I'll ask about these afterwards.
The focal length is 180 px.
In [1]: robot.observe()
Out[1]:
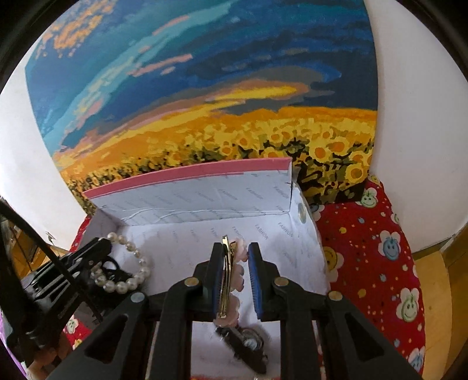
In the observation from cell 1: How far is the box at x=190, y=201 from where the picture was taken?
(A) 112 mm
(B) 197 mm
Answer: (B)
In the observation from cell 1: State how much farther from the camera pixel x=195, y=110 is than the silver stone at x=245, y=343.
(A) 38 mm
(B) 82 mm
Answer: (A)
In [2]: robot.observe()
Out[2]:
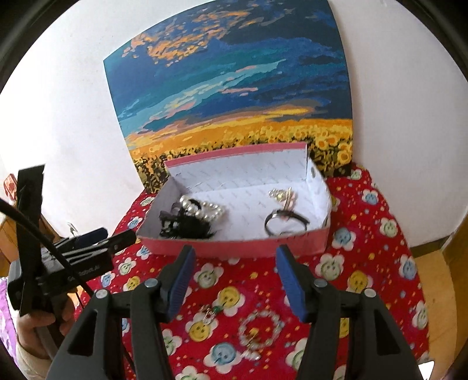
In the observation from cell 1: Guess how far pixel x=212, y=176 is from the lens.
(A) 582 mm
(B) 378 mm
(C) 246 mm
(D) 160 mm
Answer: (D)
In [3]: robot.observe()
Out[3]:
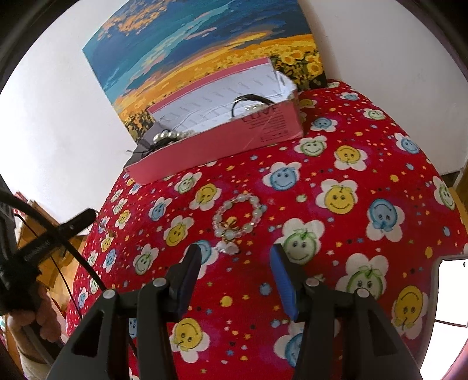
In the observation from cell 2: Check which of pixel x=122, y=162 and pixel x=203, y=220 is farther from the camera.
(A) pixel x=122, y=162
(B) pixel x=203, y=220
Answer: (A)
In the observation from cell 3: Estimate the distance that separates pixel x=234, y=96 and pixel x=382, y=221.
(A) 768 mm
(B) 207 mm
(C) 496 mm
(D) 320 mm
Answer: (D)
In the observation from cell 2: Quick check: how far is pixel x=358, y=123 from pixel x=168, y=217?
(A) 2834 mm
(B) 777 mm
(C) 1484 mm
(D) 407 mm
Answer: (D)
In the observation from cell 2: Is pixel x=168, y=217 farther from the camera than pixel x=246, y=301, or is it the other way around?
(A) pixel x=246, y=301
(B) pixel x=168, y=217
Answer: (B)
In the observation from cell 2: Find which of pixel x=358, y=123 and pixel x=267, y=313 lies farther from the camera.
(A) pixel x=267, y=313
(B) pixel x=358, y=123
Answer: (B)
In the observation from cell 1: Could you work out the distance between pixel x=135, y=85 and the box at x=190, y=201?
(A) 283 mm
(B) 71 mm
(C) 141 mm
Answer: (C)
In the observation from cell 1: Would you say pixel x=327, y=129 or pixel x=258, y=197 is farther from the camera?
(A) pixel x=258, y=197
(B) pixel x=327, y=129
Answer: (A)
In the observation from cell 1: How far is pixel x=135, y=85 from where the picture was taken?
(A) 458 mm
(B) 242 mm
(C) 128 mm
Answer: (C)
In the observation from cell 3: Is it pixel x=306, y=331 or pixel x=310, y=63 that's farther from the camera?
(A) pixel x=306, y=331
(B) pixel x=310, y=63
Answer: (B)
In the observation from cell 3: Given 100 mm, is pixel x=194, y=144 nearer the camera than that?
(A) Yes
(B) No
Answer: (B)
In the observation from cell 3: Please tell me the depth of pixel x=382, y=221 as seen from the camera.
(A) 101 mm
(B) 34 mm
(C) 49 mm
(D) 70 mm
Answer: (A)
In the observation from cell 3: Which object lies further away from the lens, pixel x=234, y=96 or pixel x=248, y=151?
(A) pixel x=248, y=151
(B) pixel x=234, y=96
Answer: (B)
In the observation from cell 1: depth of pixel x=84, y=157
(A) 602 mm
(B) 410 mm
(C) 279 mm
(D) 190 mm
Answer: (D)
